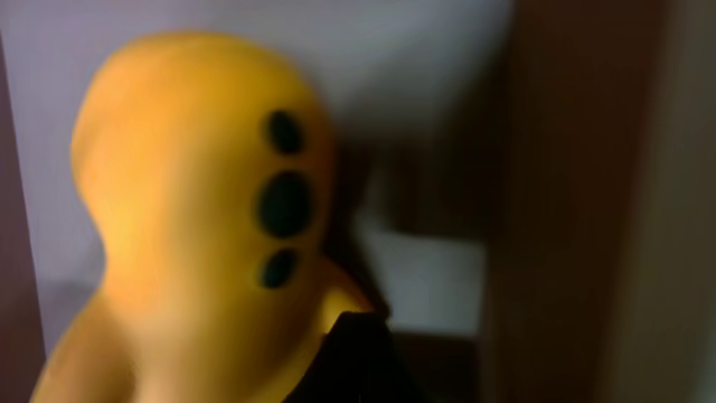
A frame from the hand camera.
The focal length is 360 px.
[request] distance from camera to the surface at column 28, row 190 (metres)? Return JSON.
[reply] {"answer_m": 0.16}
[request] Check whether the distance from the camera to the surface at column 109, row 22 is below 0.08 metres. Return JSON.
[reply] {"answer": false}
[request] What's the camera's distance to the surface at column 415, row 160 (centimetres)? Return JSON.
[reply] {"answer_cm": 12}
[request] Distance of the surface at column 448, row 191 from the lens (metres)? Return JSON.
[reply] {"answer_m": 0.12}
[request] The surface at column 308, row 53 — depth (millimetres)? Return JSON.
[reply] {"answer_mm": 125}
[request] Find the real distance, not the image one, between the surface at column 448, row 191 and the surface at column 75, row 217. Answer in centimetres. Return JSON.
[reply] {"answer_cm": 15}
